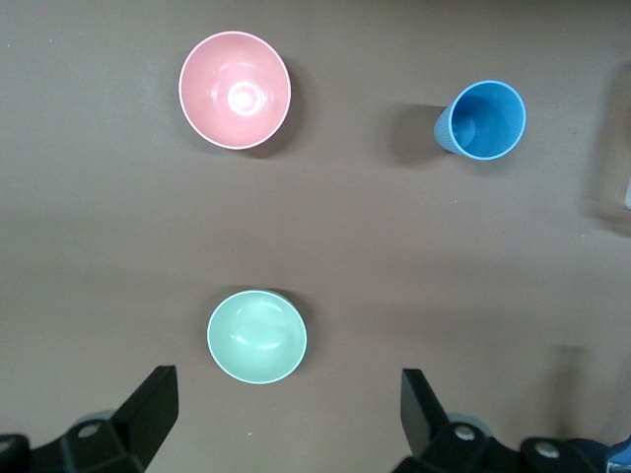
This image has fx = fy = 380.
[INFO] TCP advance needed to reach the green bowl at (257, 332): 389 mm
[INFO] the green bowl at (257, 332) offset left or right of the jaws: 74 mm to the left
